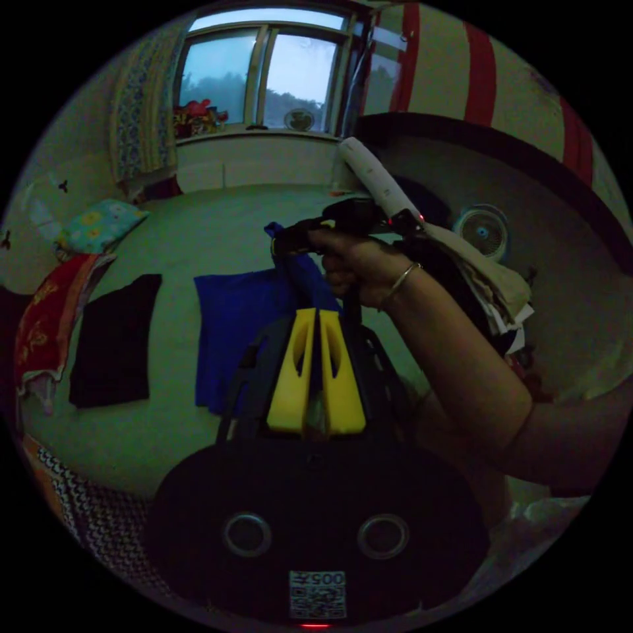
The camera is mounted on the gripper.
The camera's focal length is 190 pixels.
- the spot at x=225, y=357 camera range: 18.5 in
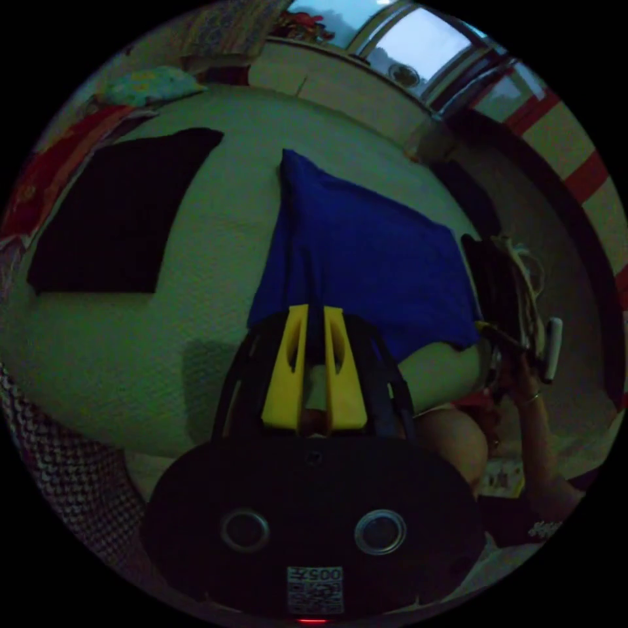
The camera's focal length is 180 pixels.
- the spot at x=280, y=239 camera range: 12.8 in
